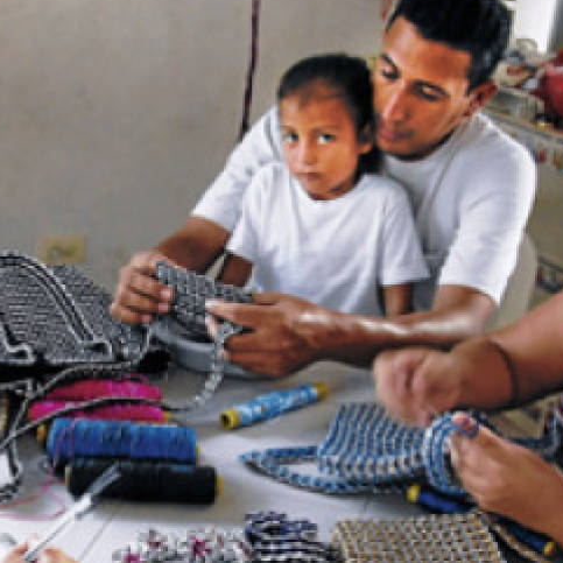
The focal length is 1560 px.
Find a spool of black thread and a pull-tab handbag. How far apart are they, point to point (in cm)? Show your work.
Spool of black thread: pixel (148, 480), depth ≈ 153.1 cm
Pull-tab handbag: pixel (14, 342), depth ≈ 170.3 cm
Offset across the image ≈ 20.7 cm
Depth offset = 170.3 − 153.1 = 17.2 cm
Total distance = √(offset across the image² + depth offset²) = √(20.7² + 17.2²) = 26.9 cm
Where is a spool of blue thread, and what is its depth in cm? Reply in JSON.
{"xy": [119, 441], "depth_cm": 157.4}
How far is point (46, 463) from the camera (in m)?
1.59
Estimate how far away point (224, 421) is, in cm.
169.8
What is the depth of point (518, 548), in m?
1.46
